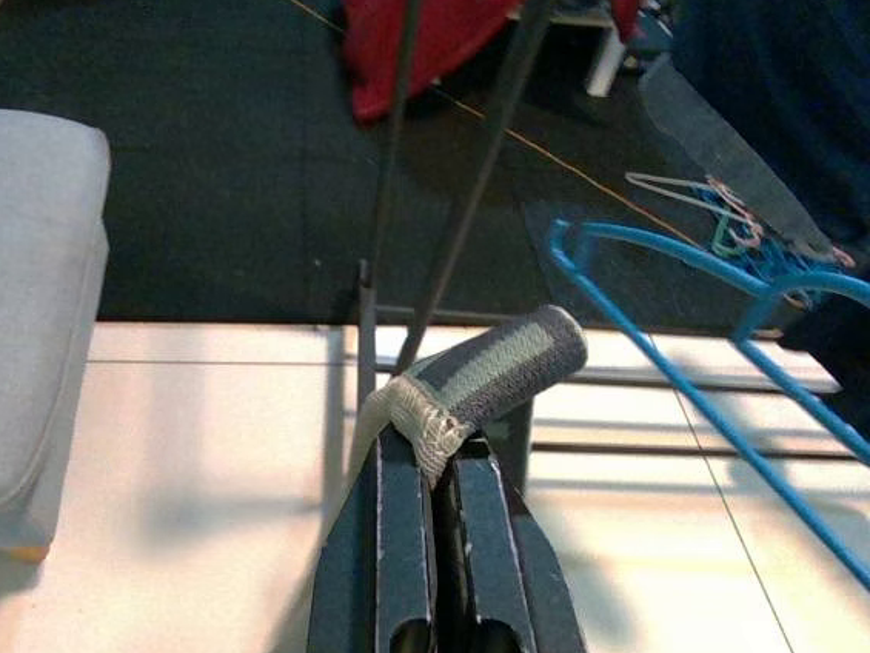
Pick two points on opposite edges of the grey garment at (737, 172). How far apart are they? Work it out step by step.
Actual size ≈ 19.7 cm
Edge pixels: (646, 73), (813, 256)
Apparent size = √((813 - 646)² + (256 - 73)²) = 248 px
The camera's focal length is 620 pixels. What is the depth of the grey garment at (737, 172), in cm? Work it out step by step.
Distance = focal length · actual size / apparent size = 620 · 19.7 / 248 = 49.2 cm
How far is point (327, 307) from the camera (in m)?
1.076
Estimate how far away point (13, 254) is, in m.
0.634
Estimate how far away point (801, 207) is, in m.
0.449
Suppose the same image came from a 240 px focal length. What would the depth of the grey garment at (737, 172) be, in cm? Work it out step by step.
Distance = focal length · actual size / apparent size = 240 · 19.7 / 248 = 19.1 cm
